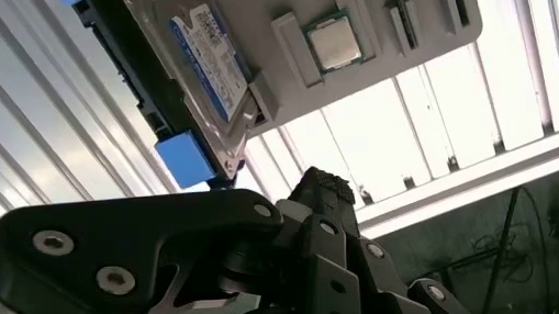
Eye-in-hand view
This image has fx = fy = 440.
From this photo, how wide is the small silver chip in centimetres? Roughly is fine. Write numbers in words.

three centimetres

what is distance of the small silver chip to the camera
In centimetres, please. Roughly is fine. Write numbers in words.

thirty-one centimetres

